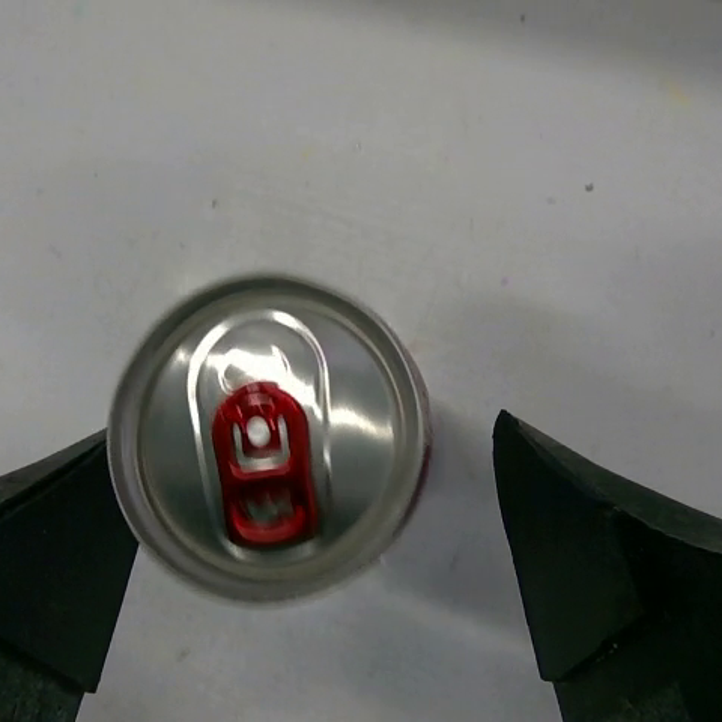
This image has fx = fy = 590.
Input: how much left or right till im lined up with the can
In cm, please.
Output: 0.5 left
